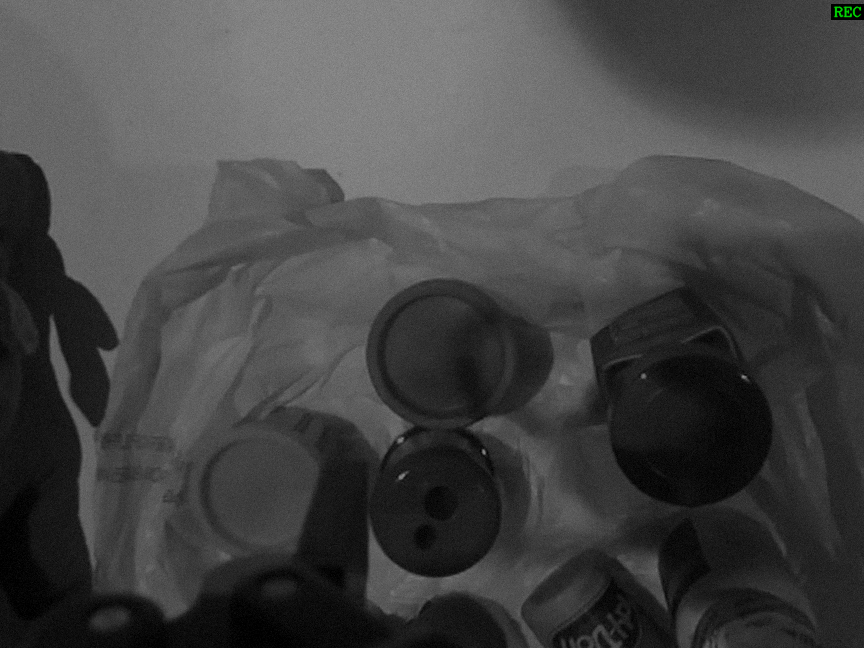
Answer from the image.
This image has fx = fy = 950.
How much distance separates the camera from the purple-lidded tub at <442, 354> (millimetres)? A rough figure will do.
316
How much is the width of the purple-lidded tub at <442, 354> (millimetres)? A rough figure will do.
51
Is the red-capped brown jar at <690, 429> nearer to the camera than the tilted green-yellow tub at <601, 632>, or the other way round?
red-capped brown jar
